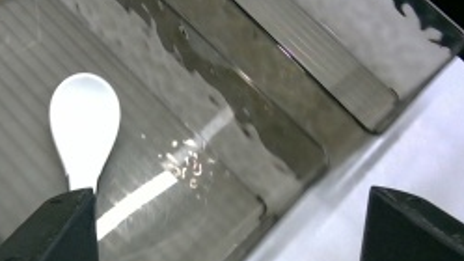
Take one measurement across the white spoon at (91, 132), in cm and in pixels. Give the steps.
Real size ≈ 3.8 cm
Edge pixels: (53, 132), (116, 132)
Size in pixels = 116 − 53 = 63 px
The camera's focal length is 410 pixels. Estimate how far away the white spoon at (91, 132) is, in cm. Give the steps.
Depth = focal length × real size / size in pixels = 410 × 3.8 / 63 = 24.7 cm
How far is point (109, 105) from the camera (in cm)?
25.8
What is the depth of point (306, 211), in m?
0.291
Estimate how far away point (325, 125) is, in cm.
25.5
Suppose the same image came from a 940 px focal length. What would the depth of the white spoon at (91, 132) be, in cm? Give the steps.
Depth = focal length × real size / size in pixels = 940 × 3.8 / 63 = 56.7 cm
